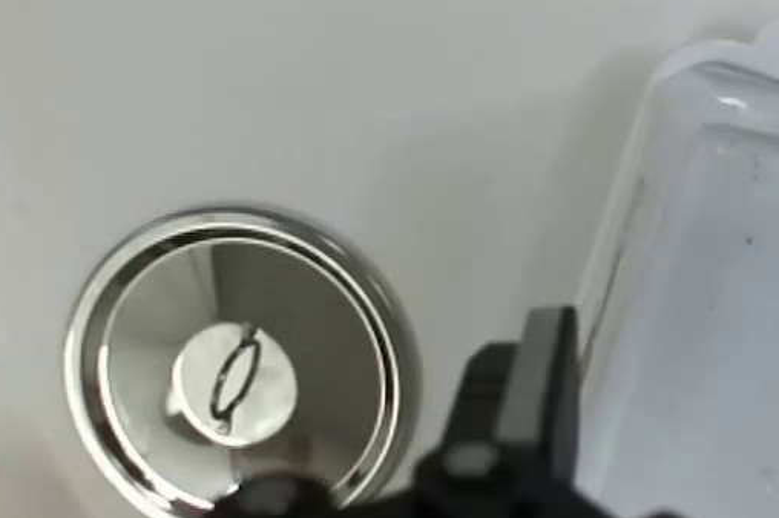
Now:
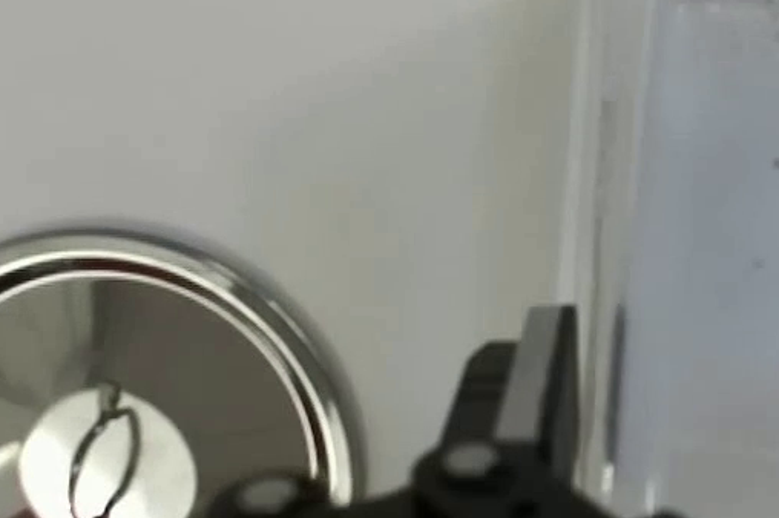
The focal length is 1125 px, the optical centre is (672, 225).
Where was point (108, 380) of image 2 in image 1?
[248, 318]
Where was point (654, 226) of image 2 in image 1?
[658, 269]
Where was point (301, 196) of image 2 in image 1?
[409, 209]
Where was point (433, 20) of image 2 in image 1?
[523, 100]
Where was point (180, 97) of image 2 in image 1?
[334, 126]
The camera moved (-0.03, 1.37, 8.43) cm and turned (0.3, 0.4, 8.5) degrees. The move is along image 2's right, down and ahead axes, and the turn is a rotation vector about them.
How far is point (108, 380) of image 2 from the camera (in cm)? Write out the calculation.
In image 1: (248, 318)
Lens distortion: small
With the camera's turn undone = (248, 318) rotated by (-0.3, -0.4, -8.5) degrees = (258, 387)
Parallax in x = 258 - 108 = 150 px
Pixels from centre = 258 - 672 = -414 px
Depth = (focal length * move right - pixels from centre * move ahead) / parallax = (1125 * (-0.03) - (-414) * 8.43) / 150 = (-33.75 - (-3490.02)) / 150 = 3456.27 / 150 = 23.0 cm
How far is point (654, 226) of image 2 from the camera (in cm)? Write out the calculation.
In image 1: (658, 269)
Lens distortion: small
With the camera's turn undone = (658, 269) rotated by (-0.3, -0.4, -8.5) degrees = (657, 277)
Parallax in y = 277 - 226 = 51 px
Pixels from centre = 277 - 225 = 52 px
Depth = (focal length * move down - pixels from centre * move ahead) / parallax = (1125 * 1.37 - 52 * 8.43) / 51 = (1541.25 - 438.36) / 51 = 1102.89 / 51 = 21.6 cm
